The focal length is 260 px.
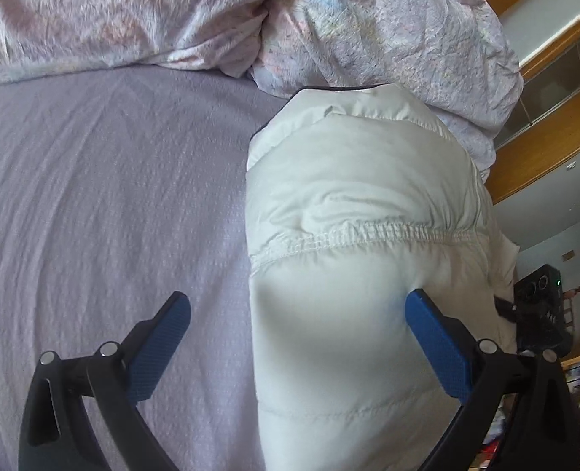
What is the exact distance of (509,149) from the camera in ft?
3.41

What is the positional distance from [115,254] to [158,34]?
0.22 metres

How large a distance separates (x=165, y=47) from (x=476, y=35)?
0.45 meters

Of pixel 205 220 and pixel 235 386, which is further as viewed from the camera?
pixel 205 220

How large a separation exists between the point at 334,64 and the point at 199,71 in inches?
6.37

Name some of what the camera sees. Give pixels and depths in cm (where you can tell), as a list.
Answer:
- crumpled pink patterned duvet (132,10)
- white puffer jacket (364,208): 12.5 cm
- lavender bed sheet (90,200): 14.8 cm

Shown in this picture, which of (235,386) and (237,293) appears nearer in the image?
(235,386)

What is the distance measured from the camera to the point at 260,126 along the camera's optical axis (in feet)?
0.83

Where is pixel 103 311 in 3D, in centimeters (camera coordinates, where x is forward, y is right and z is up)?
(12.9, -11.8, -4.9)

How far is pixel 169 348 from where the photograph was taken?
0.09 metres

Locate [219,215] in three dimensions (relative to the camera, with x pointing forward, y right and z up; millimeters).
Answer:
(196, -54, 15)

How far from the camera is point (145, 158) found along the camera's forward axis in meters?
0.18

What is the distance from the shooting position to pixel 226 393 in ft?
0.48

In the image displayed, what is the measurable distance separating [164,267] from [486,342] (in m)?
0.18

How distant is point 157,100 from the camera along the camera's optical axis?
206 millimetres

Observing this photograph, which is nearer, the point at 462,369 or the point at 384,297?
the point at 462,369

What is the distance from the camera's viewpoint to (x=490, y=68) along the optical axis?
28.3cm

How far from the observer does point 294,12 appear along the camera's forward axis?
215 millimetres
